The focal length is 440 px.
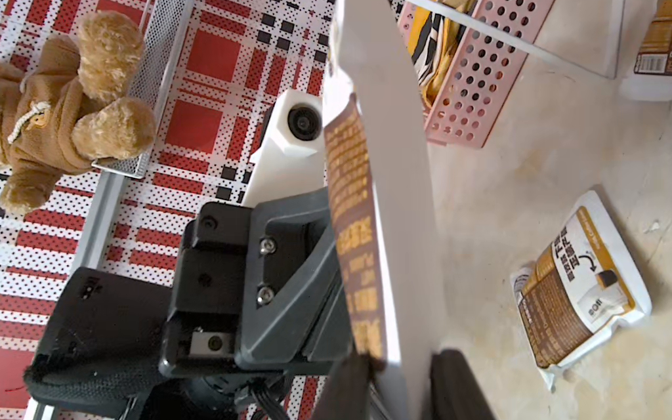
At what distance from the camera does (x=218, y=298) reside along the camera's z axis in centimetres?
21.5

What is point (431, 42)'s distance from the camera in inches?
18.85

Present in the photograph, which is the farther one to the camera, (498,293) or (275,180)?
(498,293)

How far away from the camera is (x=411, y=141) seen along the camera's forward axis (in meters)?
0.100

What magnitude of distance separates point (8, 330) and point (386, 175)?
75.6cm

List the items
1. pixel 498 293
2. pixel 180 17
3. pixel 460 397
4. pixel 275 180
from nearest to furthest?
1. pixel 460 397
2. pixel 275 180
3. pixel 498 293
4. pixel 180 17

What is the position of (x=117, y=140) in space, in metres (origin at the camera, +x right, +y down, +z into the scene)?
(-0.242, -0.078, 0.529)

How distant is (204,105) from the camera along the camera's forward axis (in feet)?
2.427

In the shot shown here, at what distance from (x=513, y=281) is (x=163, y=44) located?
0.592 meters

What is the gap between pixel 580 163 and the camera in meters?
0.348

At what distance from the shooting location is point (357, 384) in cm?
8.9

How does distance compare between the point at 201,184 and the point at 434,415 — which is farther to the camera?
the point at 201,184

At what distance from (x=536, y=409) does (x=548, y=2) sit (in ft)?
1.164

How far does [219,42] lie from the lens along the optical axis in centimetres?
74.3

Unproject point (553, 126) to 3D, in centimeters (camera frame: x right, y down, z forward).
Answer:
(20.6, -7.3, 38.6)

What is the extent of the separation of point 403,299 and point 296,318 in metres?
0.111

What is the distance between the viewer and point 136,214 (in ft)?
2.360

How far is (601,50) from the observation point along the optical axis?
34.1cm

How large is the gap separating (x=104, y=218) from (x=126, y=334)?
474mm

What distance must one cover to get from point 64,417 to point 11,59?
47.4 centimetres

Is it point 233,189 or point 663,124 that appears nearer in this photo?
point 663,124

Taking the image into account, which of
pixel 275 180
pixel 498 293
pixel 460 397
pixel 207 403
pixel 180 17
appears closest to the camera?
pixel 460 397

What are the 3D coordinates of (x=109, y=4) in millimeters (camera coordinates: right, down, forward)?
(-350, -303, 703)
